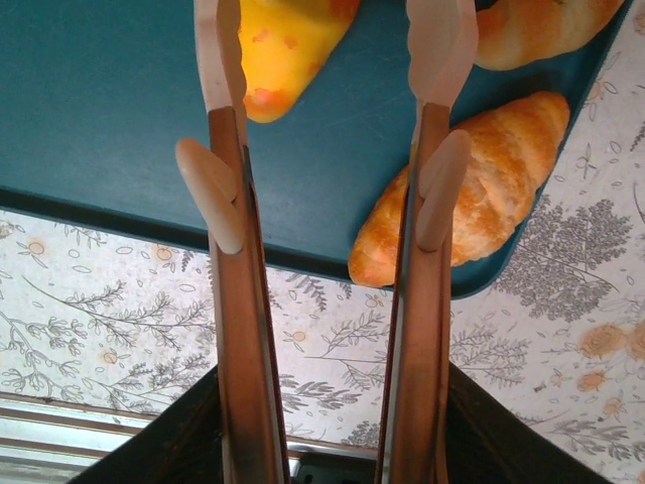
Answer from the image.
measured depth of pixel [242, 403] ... 7.2 cm.
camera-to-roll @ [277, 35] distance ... 16.4 cm.
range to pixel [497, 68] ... 19.2 cm.
